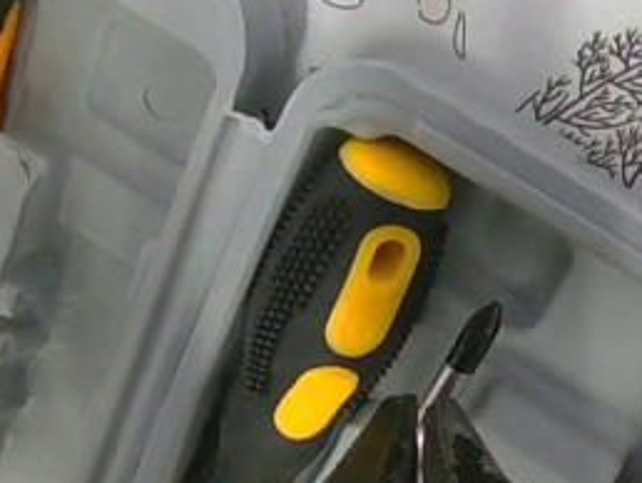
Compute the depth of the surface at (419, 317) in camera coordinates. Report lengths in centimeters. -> 16.1 cm
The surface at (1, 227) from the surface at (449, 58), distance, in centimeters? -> 8.9 cm
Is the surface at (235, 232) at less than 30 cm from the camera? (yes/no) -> yes
